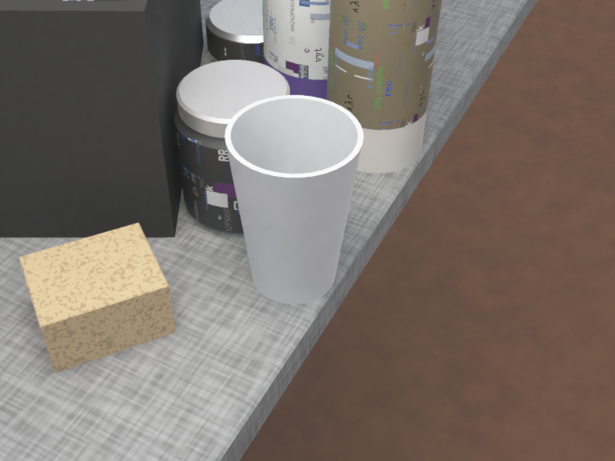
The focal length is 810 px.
**Question:** What's the minimum gripper opening that fits around the box @ (x=98, y=296), in m?
**Answer:** 0.073

**Question:** What's the minimum gripper opening that fits around the cup @ (x=294, y=204), in m?
**Answer:** 0.067

**Question:** Checking: how far is the box @ (x=98, y=296) from my camera right now, in m?
**Answer:** 0.460

**Question:** please estimate depth for the cup @ (x=294, y=204)
(in m)
**Answer:** 0.445

**Question:** Give me the longest visible dimension of the cup @ (x=294, y=204). (in m)
**Answer:** 0.127

